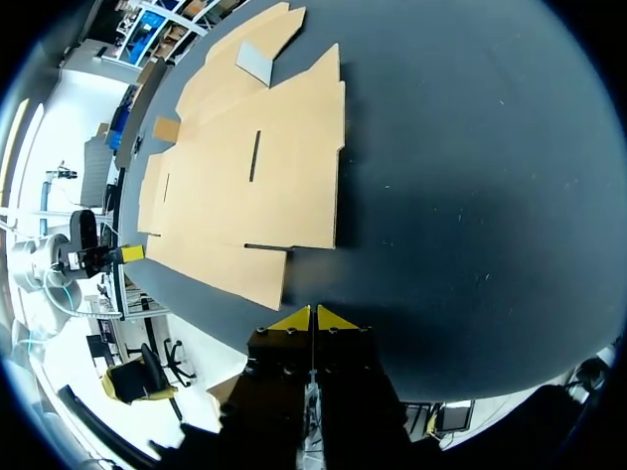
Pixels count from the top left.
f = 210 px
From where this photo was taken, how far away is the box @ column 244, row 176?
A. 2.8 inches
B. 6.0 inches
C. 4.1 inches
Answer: B
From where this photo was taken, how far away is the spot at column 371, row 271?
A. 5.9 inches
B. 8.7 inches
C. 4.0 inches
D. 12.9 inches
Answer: C
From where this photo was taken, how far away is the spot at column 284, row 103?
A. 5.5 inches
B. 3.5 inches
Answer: A
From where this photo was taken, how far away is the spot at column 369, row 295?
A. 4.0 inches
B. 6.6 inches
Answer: A
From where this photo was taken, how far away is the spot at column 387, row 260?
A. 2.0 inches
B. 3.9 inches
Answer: B
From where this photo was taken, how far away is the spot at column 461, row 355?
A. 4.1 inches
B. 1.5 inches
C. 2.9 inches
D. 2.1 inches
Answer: C
